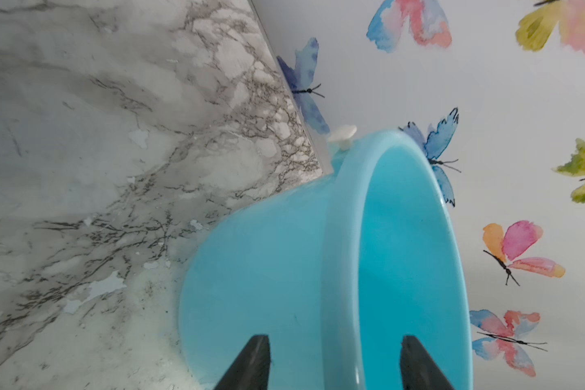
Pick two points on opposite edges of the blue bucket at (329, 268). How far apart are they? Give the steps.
True span ~ 22.9 cm
Opposite edges: (183, 350), (459, 258)
Span in pixels = sqrt((459 - 183)**2 + (350 - 258)**2) = 291 px
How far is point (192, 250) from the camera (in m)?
0.23
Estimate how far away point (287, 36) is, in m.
0.41
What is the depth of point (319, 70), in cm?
41.1
